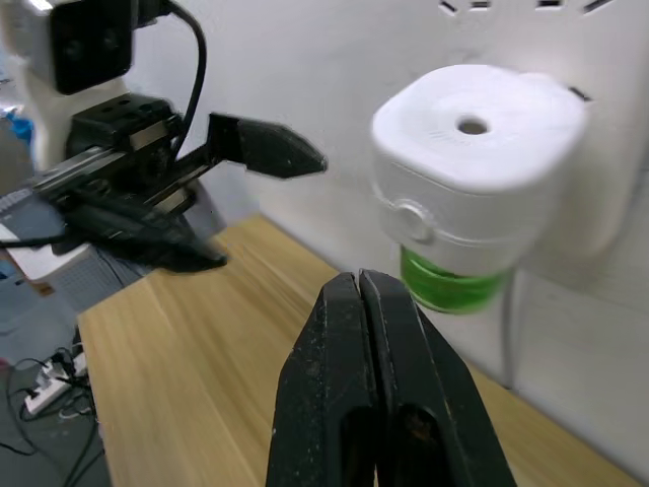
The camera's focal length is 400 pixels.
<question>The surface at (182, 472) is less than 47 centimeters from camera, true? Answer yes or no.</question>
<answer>Yes.</answer>
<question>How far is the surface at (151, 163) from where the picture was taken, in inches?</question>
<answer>7.6 inches.</answer>
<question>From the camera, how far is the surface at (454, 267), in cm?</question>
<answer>14.3 centimeters.</answer>
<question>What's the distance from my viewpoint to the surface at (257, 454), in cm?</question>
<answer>30.4 centimeters.</answer>
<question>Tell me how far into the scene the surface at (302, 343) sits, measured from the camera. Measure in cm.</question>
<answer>7.0 centimeters.</answer>
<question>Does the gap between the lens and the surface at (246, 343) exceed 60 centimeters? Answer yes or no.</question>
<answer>No.</answer>
